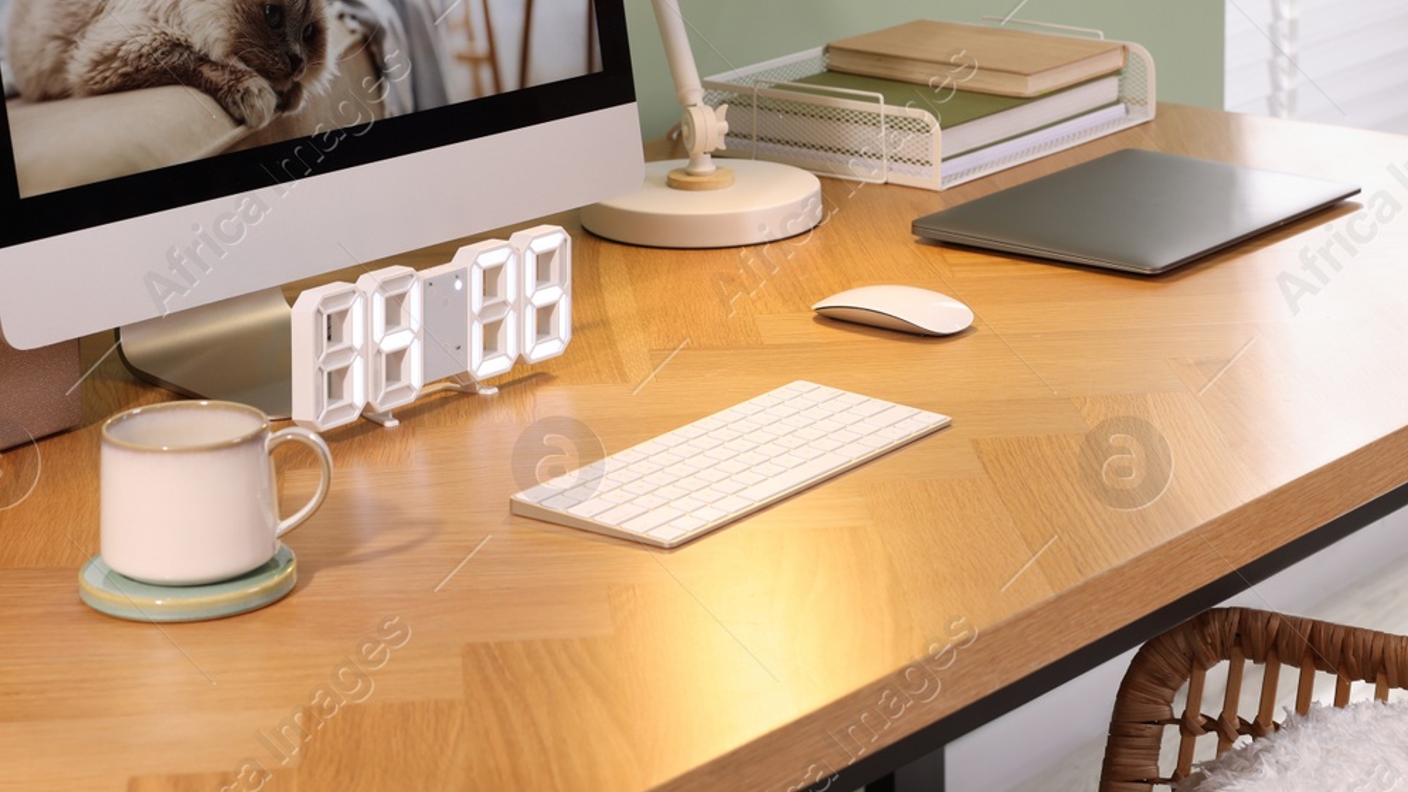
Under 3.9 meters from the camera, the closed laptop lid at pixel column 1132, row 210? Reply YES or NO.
YES

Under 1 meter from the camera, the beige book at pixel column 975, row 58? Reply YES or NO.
NO

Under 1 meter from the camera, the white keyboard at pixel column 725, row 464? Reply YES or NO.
NO

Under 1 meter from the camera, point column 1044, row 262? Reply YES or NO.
NO

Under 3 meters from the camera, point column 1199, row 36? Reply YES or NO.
NO

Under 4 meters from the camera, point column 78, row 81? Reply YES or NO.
YES

